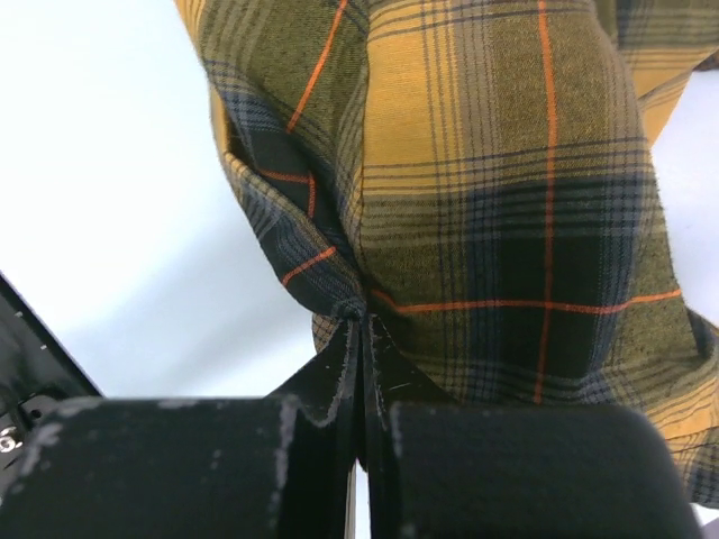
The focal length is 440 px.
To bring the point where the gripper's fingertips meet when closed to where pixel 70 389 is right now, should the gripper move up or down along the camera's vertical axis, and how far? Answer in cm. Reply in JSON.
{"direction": "down", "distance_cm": 5.9}

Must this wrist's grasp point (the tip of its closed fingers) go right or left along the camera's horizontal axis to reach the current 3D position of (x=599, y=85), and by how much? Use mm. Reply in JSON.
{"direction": "right", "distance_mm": 77}

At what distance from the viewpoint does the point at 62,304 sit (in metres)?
0.26

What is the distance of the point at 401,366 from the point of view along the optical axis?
98 mm

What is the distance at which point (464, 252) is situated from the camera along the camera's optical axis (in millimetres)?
149

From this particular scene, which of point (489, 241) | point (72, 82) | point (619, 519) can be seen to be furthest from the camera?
point (72, 82)

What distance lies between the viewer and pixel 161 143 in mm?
248

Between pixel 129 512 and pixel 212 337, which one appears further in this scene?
pixel 212 337

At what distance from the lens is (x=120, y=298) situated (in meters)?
0.27

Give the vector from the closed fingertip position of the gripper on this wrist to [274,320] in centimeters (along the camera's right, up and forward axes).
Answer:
(-5.1, -1.6, 12.7)

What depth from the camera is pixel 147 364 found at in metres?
0.28

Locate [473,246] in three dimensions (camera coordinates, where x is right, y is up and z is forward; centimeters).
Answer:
(3.9, 0.7, 14.9)

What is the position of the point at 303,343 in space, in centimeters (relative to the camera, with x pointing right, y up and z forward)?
(-3.5, -4.8, 28.1)

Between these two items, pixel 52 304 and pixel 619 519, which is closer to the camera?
pixel 619 519

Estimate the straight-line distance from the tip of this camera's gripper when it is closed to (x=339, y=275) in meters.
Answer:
0.01

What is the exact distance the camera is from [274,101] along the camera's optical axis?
6.37 inches

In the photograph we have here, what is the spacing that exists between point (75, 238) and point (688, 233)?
38.8 centimetres

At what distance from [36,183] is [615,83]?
11.17 inches

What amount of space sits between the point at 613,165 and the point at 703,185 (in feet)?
0.70

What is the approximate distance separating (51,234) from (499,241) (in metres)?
0.25

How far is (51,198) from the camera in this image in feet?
0.82

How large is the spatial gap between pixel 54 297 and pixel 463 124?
0.832ft

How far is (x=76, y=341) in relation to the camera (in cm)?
26.8

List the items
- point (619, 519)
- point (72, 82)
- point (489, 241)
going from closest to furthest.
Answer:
point (619, 519), point (489, 241), point (72, 82)

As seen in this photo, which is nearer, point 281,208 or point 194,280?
point 281,208

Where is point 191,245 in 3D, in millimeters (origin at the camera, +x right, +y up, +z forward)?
(-99, 13, 262)

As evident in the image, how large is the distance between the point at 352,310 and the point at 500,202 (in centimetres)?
6.0
